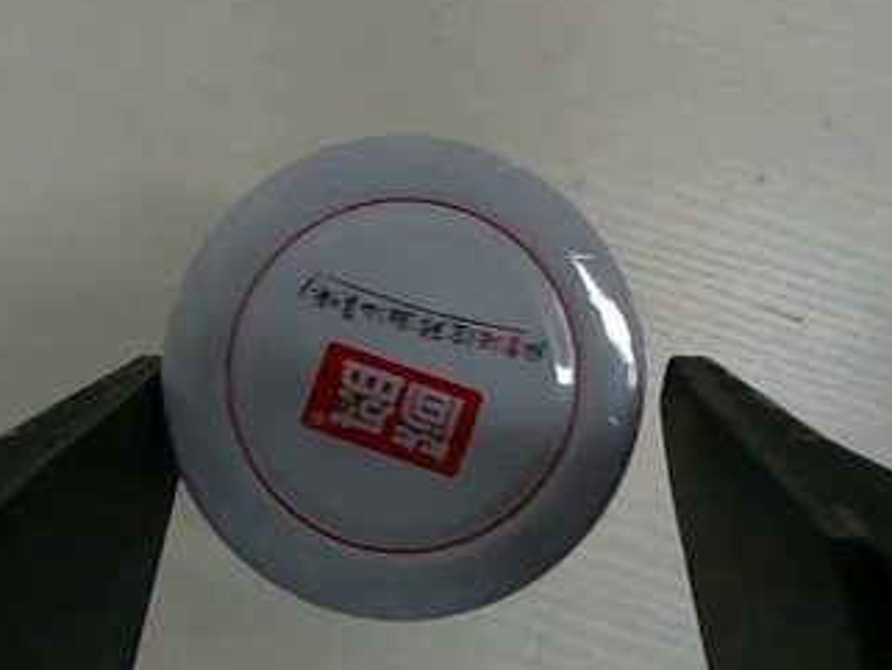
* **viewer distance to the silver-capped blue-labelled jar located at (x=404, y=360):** 14 cm.
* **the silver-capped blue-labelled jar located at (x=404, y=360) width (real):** 6 cm.
